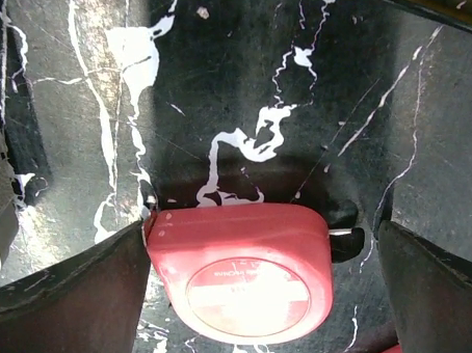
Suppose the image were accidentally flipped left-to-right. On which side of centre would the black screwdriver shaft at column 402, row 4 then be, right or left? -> left
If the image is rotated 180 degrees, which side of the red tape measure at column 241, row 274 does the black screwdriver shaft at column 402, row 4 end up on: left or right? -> left
